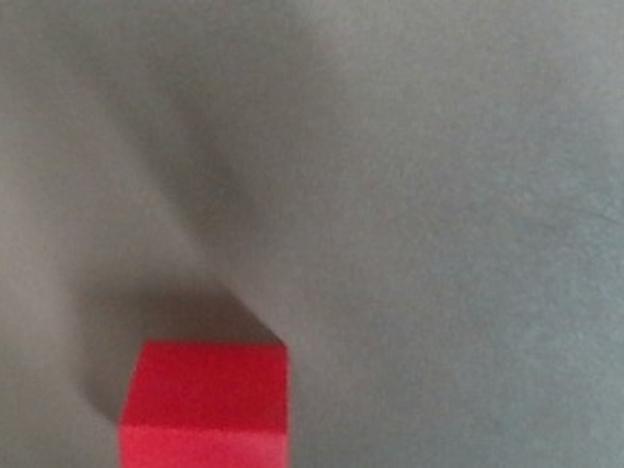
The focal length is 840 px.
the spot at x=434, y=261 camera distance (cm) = 18
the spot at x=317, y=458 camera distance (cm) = 20
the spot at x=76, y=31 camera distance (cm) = 16
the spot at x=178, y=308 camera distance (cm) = 18
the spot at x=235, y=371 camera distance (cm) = 18
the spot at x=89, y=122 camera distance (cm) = 17
